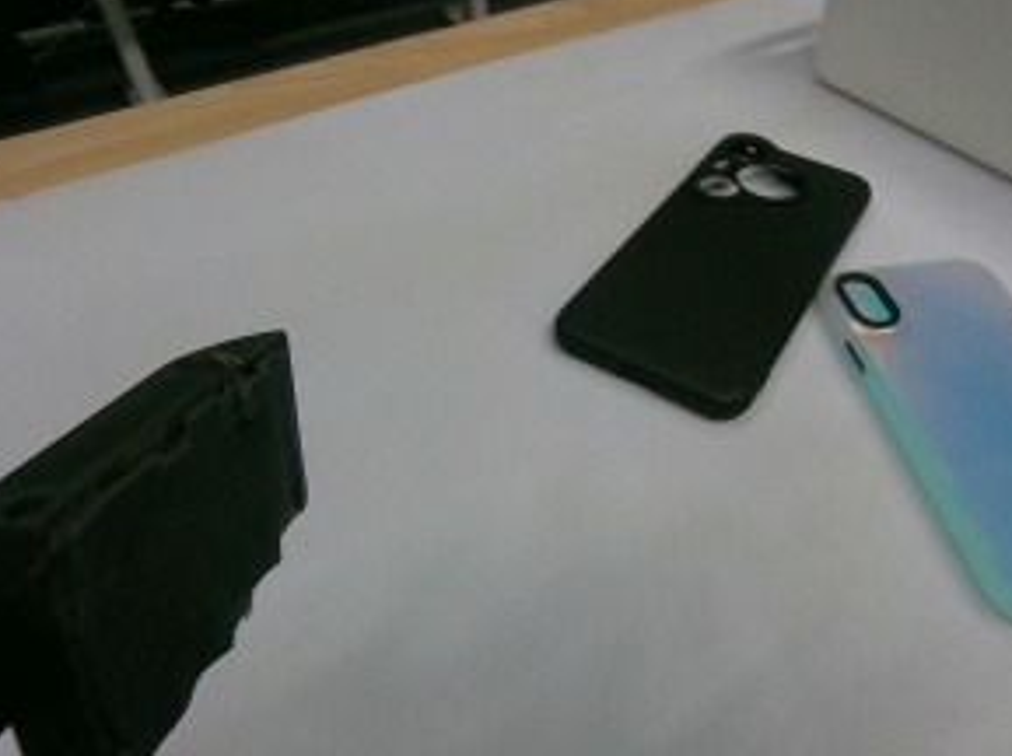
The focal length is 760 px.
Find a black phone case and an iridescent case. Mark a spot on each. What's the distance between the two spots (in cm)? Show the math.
Black phone case: pixel (681, 316), depth: about 27.9 cm
Iridescent case: pixel (954, 362), depth: about 27.4 cm
Gap across the image: about 10.0 cm
Depth gap = 27.9 - 27.4 = 0.5 cm
Total distance = sqrt(gap across the image^2 + depth gap^2) = sqrt(10.0^2 + 0.5^2) = 10.0 cm
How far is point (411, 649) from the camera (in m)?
0.199
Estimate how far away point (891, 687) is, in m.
0.197
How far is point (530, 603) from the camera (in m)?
0.209
